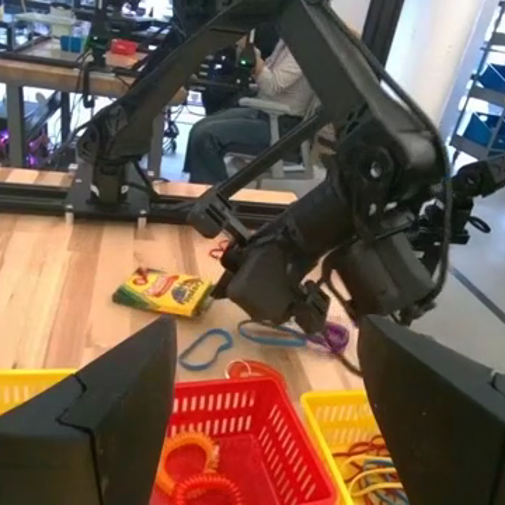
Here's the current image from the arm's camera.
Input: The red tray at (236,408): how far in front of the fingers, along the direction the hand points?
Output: 20.6 cm
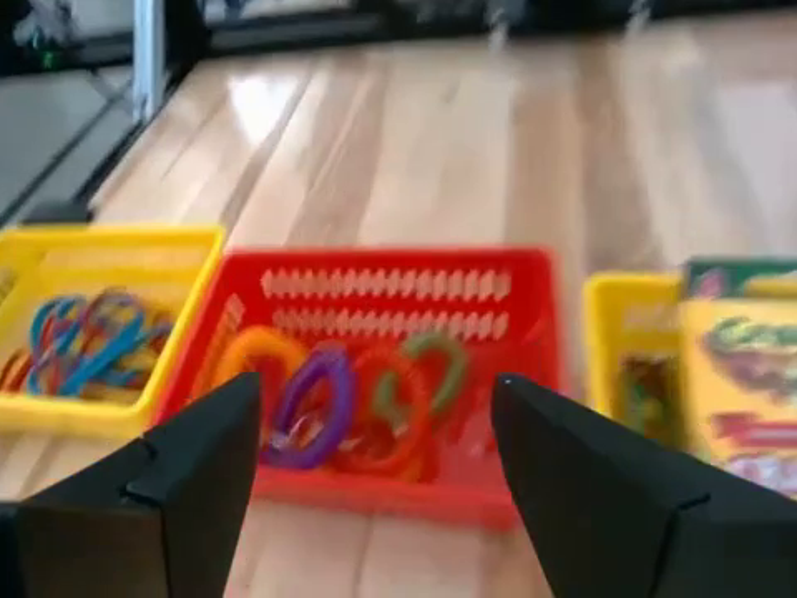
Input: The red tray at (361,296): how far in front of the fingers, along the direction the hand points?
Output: 15.1 cm
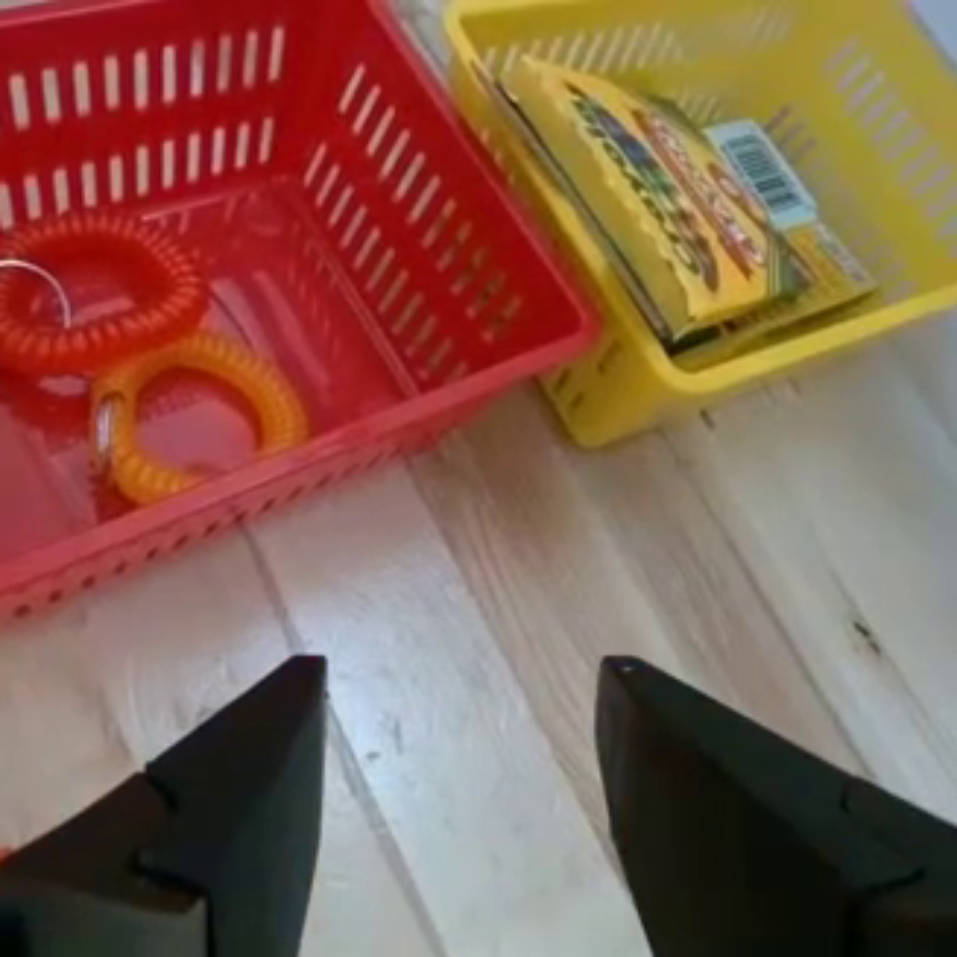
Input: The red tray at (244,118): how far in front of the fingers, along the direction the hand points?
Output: 16.5 cm
